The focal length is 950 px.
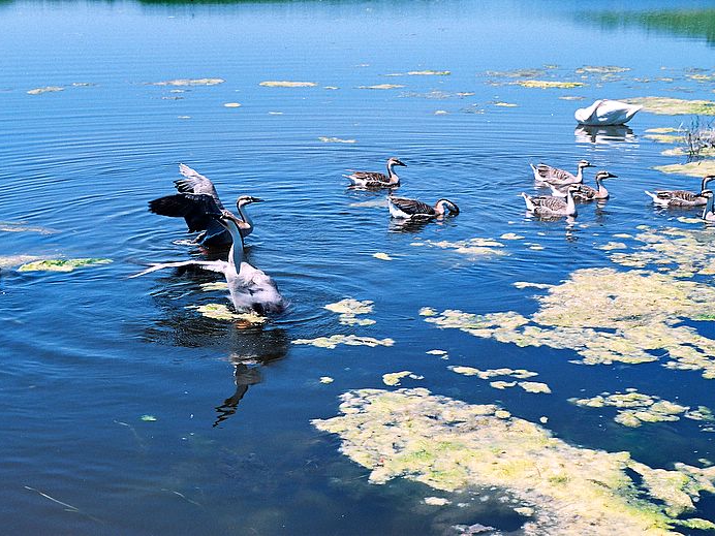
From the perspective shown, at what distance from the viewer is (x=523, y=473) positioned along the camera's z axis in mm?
7211

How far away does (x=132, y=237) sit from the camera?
44.9 ft

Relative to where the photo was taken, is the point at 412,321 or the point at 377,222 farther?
the point at 377,222

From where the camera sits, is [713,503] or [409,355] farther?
[409,355]

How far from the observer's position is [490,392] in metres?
8.53

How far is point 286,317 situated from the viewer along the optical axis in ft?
34.4

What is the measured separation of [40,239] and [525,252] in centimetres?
679

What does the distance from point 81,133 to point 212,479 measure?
51.2ft

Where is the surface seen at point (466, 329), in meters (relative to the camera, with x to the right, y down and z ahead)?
(1.14, 0.65, 9.97)

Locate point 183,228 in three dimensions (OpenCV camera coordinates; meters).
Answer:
(-2.64, -0.59, 14.40)

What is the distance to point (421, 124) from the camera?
21.6m

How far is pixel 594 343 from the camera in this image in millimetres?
9576

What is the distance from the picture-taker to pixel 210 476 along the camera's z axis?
7218 millimetres

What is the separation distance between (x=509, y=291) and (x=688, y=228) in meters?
4.18

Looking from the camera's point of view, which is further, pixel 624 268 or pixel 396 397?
pixel 624 268

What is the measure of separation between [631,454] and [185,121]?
17125 mm

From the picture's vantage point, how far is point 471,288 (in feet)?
37.0

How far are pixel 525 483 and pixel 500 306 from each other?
3783 mm

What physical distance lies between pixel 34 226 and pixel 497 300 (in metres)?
7.30

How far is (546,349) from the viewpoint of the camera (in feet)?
31.0

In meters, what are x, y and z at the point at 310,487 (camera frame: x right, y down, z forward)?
(-0.35, 1.63, 7.04)

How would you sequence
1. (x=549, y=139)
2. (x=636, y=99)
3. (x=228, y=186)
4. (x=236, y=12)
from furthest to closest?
(x=236, y=12) → (x=636, y=99) → (x=549, y=139) → (x=228, y=186)

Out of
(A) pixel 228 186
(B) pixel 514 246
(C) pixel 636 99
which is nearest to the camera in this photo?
(B) pixel 514 246
